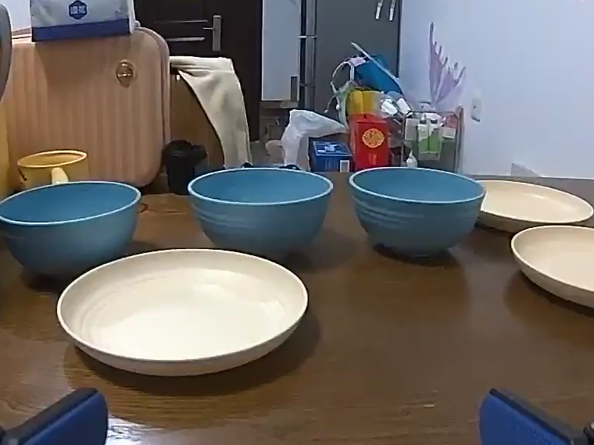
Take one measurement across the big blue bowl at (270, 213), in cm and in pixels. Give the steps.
Physical size ≈ 13.5 cm
Opposite edges: (189, 195), (323, 222)
Apparent size = sqrt((323 - 189)^2 + (222 - 195)^2) = 137 px
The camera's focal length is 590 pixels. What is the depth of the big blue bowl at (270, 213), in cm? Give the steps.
Distance from the camera = focal length * physical size / apparent size = 590 * 13.5 / 137 = 58.1 cm
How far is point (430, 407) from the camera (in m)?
0.369
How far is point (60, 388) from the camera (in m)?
0.375
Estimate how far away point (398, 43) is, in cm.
333.5
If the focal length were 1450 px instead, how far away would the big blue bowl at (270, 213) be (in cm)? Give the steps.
Distance from the camera = focal length * physical size / apparent size = 1450 * 13.5 / 137 = 142.9 cm
